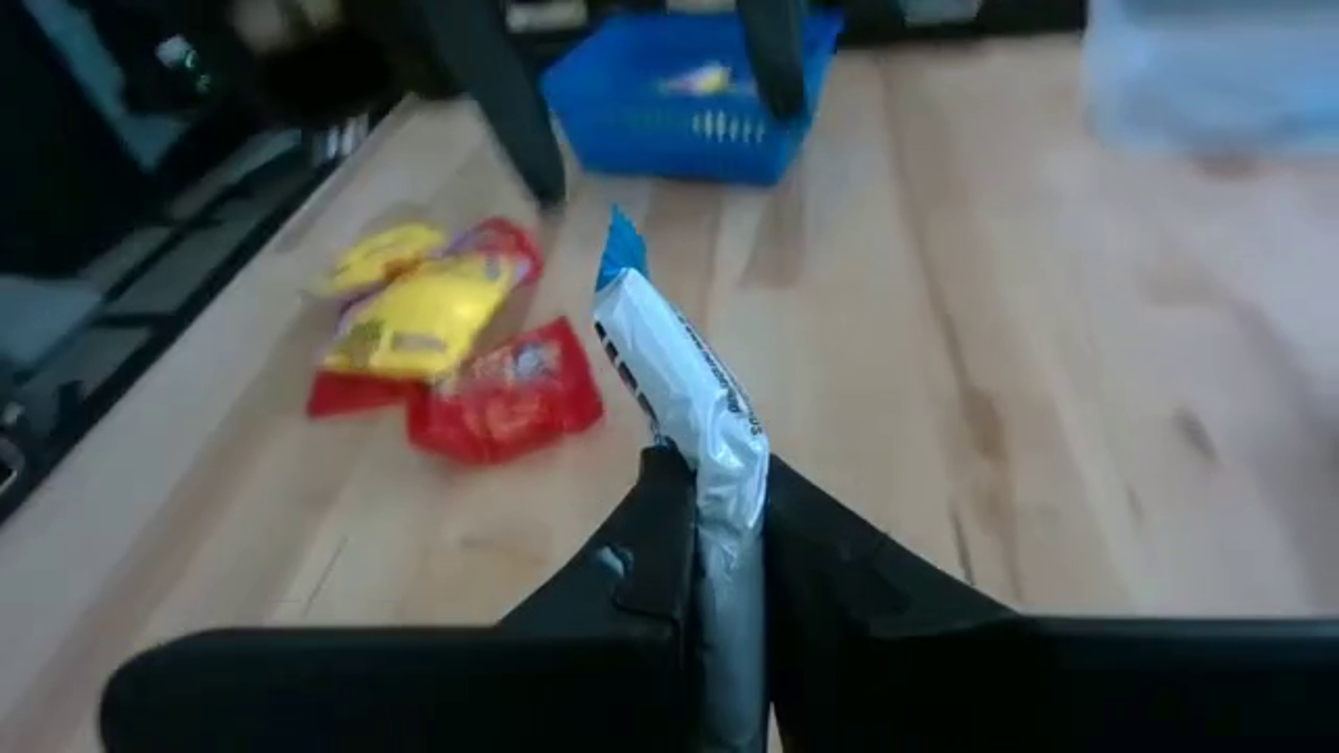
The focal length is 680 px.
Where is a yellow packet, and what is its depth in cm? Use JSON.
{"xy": [398, 249], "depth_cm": 33.2}
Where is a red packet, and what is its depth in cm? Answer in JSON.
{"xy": [517, 398], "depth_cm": 26.3}
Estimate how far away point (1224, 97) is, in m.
0.326
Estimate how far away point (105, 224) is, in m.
2.130
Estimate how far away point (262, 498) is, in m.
0.263
